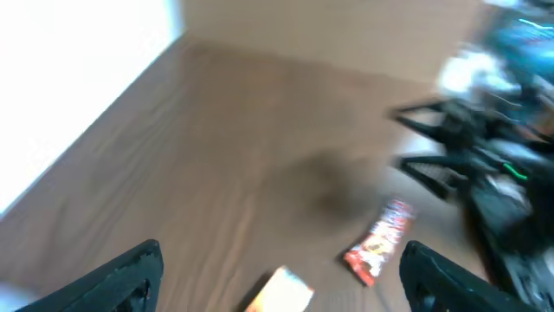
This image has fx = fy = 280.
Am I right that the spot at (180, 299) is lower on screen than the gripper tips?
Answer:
Yes
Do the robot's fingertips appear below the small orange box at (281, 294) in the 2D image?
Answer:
No
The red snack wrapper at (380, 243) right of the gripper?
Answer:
Yes
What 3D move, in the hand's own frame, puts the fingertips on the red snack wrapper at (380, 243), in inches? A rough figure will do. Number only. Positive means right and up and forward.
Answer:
[6, -10, 11]
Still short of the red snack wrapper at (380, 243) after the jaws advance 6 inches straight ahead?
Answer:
Yes
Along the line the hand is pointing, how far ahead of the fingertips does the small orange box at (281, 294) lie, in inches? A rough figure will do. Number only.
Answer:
7
